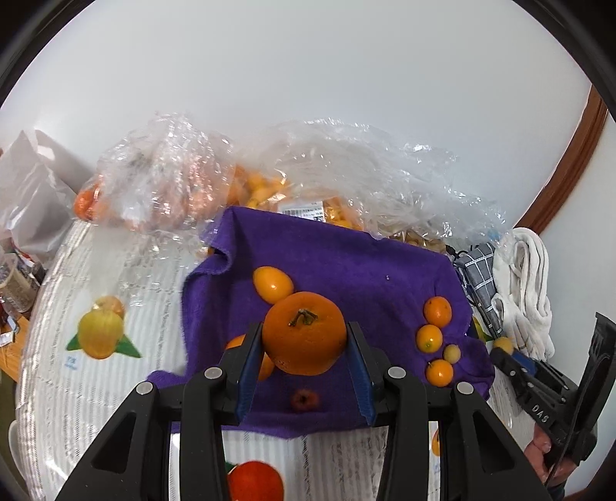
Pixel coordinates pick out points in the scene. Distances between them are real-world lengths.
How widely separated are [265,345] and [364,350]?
0.045 m

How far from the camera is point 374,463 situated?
0.155 m

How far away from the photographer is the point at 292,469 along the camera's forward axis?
0.459ft

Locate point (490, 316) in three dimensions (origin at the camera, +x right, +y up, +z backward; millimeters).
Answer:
(307, -81, -296)

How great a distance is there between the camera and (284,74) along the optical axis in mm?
228

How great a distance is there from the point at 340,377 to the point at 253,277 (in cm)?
13.1

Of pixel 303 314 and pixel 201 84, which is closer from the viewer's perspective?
pixel 303 314

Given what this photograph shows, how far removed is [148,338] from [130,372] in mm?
37

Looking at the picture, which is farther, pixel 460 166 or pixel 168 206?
pixel 460 166

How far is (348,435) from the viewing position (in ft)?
0.555

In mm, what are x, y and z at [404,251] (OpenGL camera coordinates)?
(135, 22, -302)

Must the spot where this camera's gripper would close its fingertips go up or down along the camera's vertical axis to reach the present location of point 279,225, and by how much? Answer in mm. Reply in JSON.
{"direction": "up", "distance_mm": 81}

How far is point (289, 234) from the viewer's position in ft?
0.873

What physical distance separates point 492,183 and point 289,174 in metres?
0.449

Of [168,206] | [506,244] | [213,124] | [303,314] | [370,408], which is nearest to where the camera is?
[370,408]

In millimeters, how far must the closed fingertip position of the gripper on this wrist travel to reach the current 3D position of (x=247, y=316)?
95

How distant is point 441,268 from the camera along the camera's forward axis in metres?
0.317

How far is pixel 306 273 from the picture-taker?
0.261 meters

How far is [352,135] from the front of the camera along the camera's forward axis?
0.903ft

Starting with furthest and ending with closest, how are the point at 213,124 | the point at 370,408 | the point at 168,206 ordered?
the point at 213,124 → the point at 168,206 → the point at 370,408

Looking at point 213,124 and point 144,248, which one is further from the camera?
point 213,124

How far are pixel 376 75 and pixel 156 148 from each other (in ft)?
0.955

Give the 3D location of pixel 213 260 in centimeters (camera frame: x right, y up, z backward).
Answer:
(-7.9, 0.6, -19.4)

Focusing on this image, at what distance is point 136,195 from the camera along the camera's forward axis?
7.83 inches

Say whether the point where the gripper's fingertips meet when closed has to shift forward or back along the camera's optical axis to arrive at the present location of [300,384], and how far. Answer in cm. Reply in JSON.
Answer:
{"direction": "forward", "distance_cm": 5.5}

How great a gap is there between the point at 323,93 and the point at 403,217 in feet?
0.672

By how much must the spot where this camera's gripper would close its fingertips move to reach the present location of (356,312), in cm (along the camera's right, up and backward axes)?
(5.7, -1.4, -11.9)
